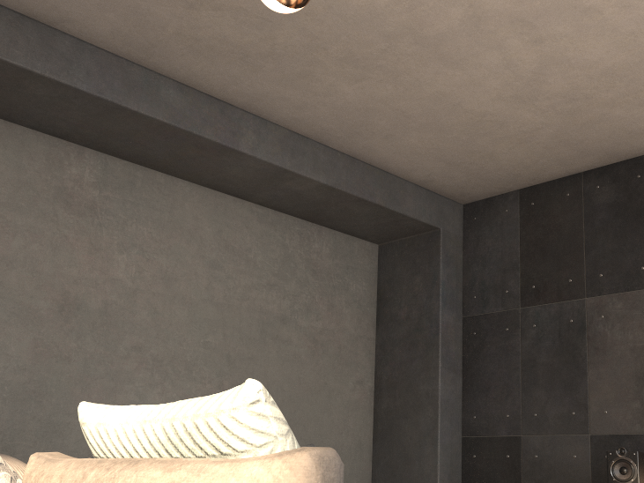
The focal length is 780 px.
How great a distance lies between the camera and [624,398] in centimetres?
533

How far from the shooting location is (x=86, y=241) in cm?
522

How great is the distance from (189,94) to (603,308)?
3278 mm

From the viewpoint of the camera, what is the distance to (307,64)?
15.6 feet

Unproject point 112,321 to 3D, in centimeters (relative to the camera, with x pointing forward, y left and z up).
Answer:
(523, 139, -53)

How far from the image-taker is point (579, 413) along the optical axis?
5555 millimetres

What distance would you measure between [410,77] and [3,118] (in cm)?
251

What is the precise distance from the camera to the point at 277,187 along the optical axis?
5.88 meters

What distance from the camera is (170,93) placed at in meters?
4.99

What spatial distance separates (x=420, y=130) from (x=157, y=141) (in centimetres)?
180

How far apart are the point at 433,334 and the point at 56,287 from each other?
2.98 meters

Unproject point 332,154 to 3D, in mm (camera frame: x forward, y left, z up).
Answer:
(5875, -82, 641)

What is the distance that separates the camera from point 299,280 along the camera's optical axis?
21.0 ft

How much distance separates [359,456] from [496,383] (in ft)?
4.37

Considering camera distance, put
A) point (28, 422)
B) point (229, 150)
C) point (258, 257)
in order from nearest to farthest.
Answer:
1. point (28, 422)
2. point (229, 150)
3. point (258, 257)

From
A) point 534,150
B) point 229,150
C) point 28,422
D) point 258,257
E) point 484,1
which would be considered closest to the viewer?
point 484,1

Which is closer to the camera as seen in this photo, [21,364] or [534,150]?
[21,364]

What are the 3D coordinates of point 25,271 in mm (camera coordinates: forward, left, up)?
(4908, 1820, -188)

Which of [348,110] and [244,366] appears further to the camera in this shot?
[244,366]

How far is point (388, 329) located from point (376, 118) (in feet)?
7.04

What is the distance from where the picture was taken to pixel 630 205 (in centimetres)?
567

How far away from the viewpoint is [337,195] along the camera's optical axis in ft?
19.6

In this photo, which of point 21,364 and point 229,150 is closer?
point 21,364
